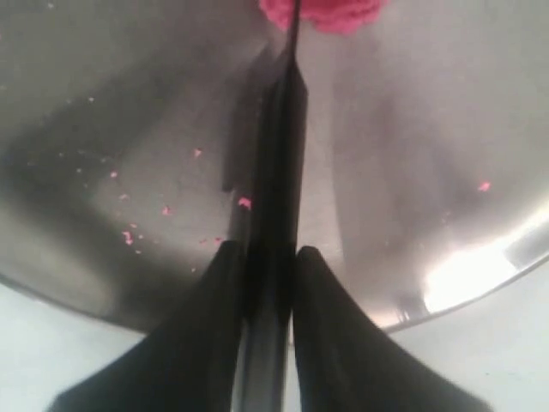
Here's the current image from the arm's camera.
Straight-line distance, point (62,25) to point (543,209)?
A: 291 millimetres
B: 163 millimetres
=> B: 163 millimetres
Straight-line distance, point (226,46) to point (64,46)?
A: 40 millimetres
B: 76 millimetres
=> A: 40 millimetres
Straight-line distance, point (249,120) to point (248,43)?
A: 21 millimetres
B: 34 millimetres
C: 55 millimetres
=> A: 21 millimetres
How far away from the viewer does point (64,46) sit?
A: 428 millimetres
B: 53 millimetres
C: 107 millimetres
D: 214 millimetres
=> C: 107 millimetres
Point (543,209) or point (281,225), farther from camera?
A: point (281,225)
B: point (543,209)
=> B: point (543,209)
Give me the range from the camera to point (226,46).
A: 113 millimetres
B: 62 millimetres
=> A: 113 millimetres
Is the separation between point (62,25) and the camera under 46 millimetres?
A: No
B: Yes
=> A: No
